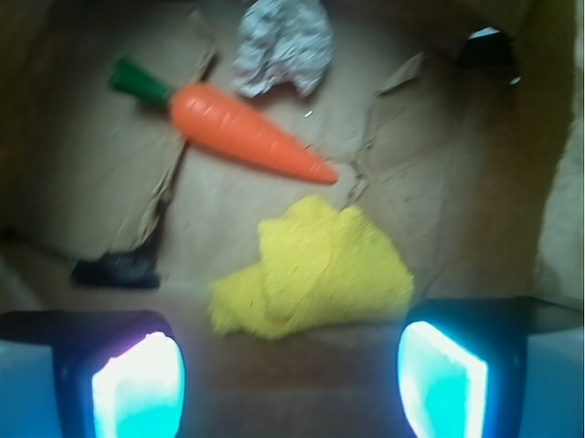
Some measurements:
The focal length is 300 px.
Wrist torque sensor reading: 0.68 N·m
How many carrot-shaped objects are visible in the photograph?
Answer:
One carrot-shaped object.
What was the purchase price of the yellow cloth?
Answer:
Cannot be determined from the photograph.
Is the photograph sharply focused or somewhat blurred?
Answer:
The photograph is somewhat blurred.
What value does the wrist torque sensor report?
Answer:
The wrist torque sensor reports 0.68 N·m.
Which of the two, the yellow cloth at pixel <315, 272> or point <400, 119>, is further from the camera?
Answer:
That's point <400, 119>.
